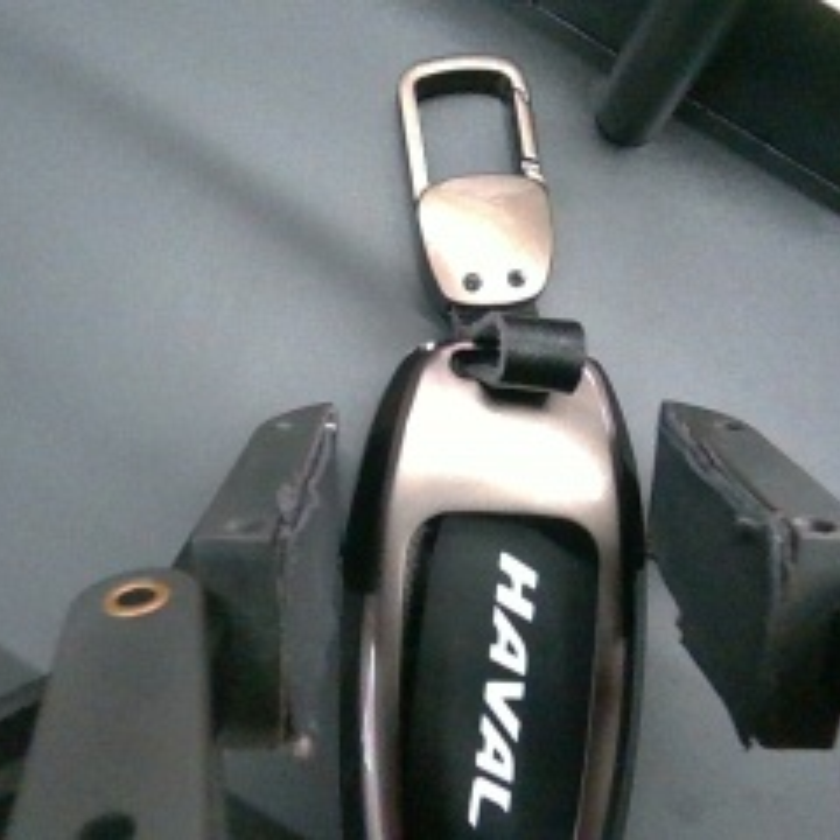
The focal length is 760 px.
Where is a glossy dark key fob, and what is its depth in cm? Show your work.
Position in the image: (491, 533)
Opposite edges: (362, 591), (638, 591)
Size in pixels = 638 - 362 = 276 px
Actual size ≈ 3.2 cm
Distance from the camera = focal length · actual size / size in pixels = 760 · 3.2 / 276 = 8.8 cm
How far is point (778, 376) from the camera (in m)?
0.12
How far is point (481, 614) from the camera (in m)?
0.09
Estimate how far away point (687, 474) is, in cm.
8.4
